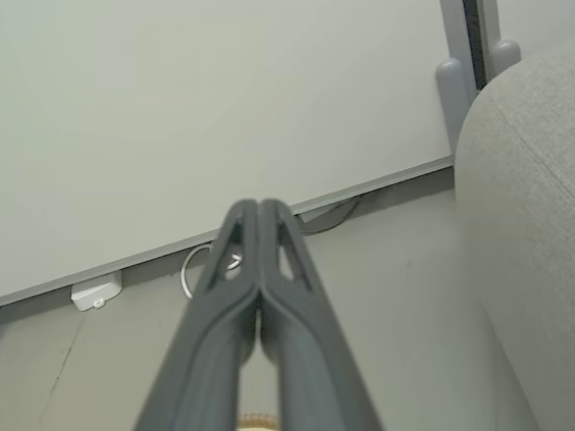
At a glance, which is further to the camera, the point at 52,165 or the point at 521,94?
the point at 52,165

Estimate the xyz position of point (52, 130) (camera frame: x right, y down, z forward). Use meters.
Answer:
(-0.368, -0.131, 0.751)

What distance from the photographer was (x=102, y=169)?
2.611 feet

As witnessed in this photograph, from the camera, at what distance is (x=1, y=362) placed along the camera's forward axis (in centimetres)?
91.9

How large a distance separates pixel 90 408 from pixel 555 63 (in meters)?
0.76

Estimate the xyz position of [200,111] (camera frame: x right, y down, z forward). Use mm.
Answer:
(-135, -158, 748)

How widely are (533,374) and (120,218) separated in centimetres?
67.9

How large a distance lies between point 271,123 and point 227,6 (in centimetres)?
18.6

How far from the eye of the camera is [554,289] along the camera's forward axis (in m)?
0.31

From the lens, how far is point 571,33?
713 millimetres

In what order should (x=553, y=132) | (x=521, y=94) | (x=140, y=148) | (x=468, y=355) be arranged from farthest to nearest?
1. (x=140, y=148)
2. (x=468, y=355)
3. (x=521, y=94)
4. (x=553, y=132)

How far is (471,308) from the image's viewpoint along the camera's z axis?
0.69m

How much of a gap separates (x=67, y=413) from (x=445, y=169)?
0.76 m

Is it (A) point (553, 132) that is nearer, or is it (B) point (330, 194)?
(A) point (553, 132)

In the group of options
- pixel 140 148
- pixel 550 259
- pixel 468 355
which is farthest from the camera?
pixel 140 148

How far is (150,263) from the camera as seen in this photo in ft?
3.32

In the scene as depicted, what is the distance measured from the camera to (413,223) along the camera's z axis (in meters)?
0.85

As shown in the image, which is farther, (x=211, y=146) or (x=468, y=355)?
(x=211, y=146)

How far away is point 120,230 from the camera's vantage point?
87.0 cm

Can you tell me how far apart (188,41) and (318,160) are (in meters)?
0.28

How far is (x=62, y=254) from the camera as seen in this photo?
0.89 meters

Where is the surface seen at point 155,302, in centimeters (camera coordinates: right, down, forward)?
(-24.4, 15.9, 91.0)

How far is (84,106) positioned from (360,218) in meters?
0.50
